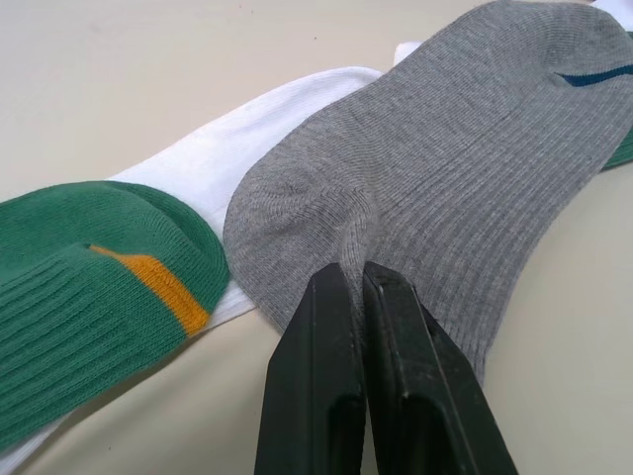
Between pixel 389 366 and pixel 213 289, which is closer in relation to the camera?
pixel 389 366

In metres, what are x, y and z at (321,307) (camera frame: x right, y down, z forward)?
(0.001, 0.013, 0.070)

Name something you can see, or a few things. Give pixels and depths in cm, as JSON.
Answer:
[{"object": "grey sock", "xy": [465, 148], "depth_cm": 12.8}, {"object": "white sock", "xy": [248, 148], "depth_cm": 13.6}]

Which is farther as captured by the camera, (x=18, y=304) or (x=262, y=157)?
(x=262, y=157)

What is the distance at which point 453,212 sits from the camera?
0.11 m

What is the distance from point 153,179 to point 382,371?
106 mm

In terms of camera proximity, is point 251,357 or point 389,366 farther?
point 251,357

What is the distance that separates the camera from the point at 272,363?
0.07 m

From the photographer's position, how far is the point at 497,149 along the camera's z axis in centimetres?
12.9

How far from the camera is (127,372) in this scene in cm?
9.2

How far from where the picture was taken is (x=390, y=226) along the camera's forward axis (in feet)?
0.36

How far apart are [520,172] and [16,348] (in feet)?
0.48

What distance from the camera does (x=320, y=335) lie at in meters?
0.06

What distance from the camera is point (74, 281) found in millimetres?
94

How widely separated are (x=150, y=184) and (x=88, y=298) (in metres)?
0.05

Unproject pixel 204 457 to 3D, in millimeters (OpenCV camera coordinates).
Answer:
(-27, 52, 91)

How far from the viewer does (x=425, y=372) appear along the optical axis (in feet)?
0.19

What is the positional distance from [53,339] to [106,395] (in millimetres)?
20
